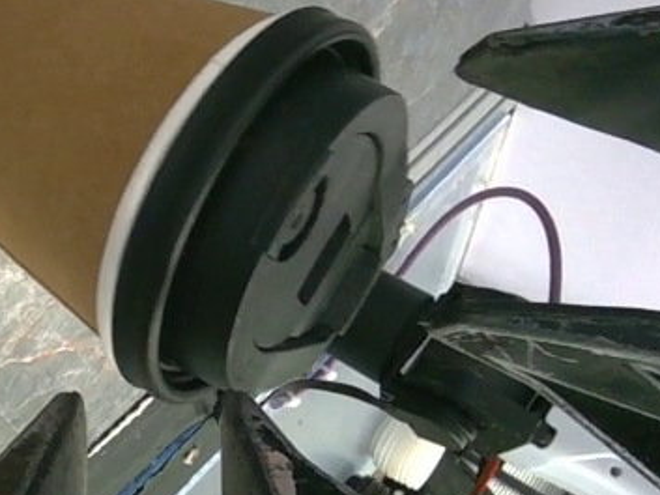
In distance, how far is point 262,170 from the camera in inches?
5.54

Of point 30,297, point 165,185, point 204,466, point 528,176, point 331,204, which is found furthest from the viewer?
point 528,176

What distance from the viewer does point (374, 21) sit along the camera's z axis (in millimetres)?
415

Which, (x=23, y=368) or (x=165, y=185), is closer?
(x=165, y=185)

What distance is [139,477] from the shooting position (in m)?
0.418

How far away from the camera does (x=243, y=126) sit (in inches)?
5.47

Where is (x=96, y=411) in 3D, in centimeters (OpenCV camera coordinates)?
(-10.5, 7.4, 35.1)

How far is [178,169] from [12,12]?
0.207 feet

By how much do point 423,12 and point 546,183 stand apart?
350 millimetres

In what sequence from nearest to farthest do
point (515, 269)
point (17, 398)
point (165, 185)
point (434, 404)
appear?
1. point (165, 185)
2. point (17, 398)
3. point (434, 404)
4. point (515, 269)

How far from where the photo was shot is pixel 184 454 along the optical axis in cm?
45.2

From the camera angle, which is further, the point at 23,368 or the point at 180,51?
the point at 23,368

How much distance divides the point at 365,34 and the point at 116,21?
4.8cm

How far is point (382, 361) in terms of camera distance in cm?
47.9

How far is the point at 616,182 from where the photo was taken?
2.454 feet

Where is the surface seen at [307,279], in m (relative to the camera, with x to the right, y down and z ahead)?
(-0.005, 0.007, 0.173)

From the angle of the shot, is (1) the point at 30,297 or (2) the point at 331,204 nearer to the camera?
(2) the point at 331,204

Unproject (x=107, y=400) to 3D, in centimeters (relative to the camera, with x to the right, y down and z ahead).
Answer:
(-10.1, 7.0, 35.5)

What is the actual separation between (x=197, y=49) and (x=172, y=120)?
0.054ft

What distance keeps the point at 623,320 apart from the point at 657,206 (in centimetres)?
61.9

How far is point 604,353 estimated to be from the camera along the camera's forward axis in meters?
0.162

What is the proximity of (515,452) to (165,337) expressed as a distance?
0.335 metres

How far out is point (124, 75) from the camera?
0.146 metres
